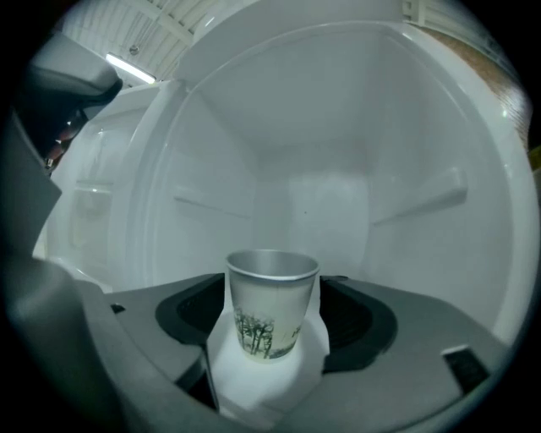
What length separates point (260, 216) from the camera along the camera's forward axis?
0.250 m

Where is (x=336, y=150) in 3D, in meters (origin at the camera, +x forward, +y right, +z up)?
(0.205, 0.119, 0.115)

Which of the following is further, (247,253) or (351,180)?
(351,180)

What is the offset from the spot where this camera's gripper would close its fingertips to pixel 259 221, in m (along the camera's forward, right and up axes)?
(0.143, -0.015, 0.037)

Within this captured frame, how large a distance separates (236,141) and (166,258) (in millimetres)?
214

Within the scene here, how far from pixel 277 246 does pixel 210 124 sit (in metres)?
0.231

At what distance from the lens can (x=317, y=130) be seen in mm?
200

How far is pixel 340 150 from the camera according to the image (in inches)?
7.95

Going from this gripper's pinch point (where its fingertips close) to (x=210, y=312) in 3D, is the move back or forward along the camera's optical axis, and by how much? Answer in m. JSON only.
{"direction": "back", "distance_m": 0.047}

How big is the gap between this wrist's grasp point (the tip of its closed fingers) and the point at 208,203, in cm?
12.3

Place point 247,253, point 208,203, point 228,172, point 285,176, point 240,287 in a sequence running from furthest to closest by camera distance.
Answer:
1. point 285,176
2. point 228,172
3. point 208,203
4. point 247,253
5. point 240,287

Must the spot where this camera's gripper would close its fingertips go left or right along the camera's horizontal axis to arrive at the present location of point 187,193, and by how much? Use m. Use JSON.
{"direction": "left", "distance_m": 0.097}

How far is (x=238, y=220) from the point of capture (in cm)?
22.5

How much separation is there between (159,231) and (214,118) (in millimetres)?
179

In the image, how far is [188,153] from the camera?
0.139 meters

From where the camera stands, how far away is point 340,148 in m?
0.202

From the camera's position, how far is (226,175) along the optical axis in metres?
0.198

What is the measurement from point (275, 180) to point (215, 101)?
175 mm

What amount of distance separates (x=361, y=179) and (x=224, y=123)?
0.815 ft

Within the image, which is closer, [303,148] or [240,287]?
[240,287]

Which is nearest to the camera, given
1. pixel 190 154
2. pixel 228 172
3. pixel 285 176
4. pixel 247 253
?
pixel 247 253

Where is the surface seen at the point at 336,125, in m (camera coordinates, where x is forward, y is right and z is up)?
(0.182, 0.114, 0.151)

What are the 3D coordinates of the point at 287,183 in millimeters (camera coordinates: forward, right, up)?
(238, 32, 55)

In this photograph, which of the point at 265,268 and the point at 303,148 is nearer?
the point at 265,268

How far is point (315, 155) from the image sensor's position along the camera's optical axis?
22.0 cm

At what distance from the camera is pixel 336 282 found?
6.3 centimetres

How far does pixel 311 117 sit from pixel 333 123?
0.131ft
